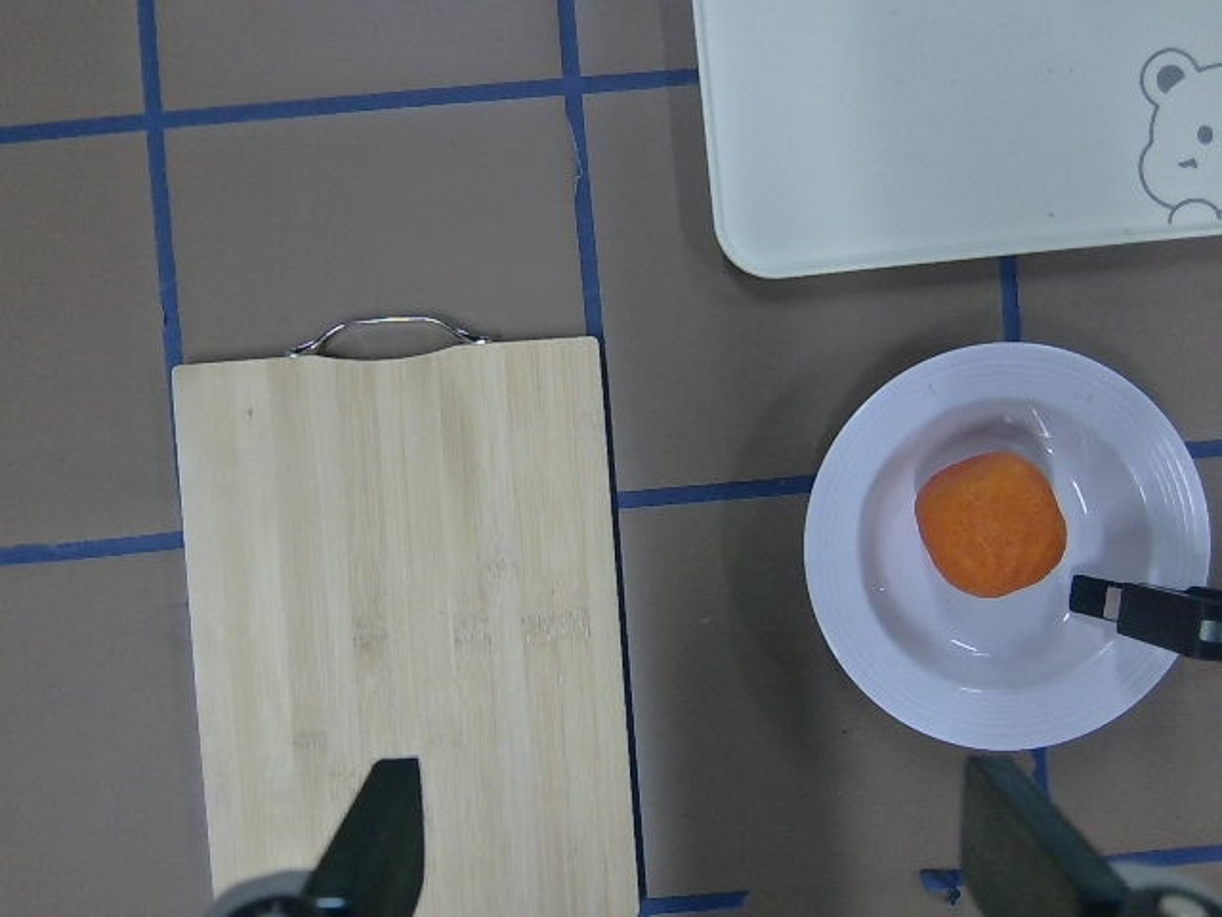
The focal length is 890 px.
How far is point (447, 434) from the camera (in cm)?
50.5
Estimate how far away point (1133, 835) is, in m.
0.521
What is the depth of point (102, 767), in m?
0.516
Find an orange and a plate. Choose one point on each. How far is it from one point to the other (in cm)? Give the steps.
Orange: pixel (990, 520), depth: about 45.1 cm
Plate: pixel (1007, 673), depth: about 50.1 cm
Gap in the image plane: about 9.5 cm
Depth gap = 50.1 - 45.1 = 5.0 cm
Total distance = sqrt(gap in the image plane^2 + depth gap^2) = sqrt(9.5^2 + 5.0^2) = 10.7 cm
